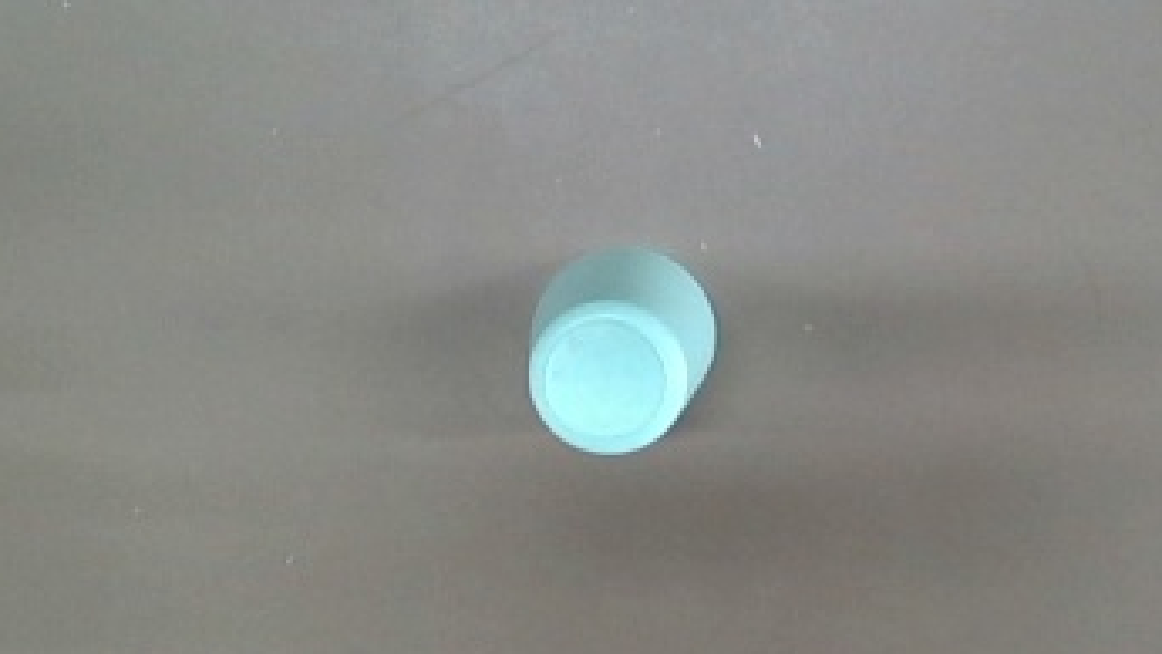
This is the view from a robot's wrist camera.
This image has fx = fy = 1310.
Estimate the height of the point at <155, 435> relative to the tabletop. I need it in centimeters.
0.0 cm
